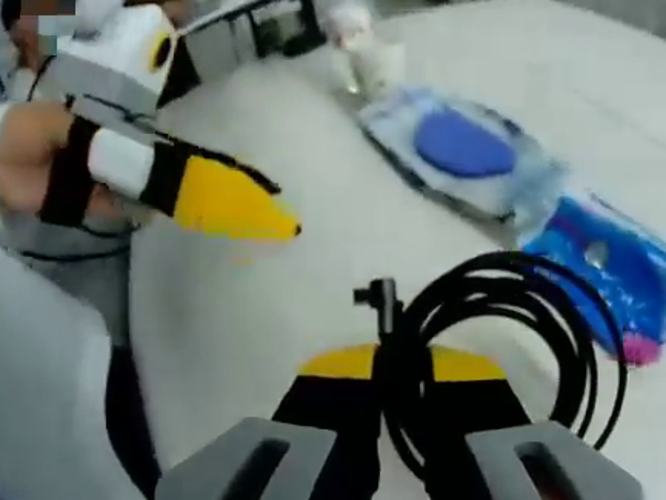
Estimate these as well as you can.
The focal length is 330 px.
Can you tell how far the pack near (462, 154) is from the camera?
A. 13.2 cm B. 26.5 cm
B
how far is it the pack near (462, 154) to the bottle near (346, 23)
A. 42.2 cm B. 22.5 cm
B
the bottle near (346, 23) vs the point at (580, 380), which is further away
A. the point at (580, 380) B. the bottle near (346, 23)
B
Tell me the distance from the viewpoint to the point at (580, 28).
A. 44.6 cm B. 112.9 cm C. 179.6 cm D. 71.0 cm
A
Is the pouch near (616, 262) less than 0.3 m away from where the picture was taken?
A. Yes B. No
A
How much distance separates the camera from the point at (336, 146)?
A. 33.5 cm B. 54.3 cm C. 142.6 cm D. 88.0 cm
A
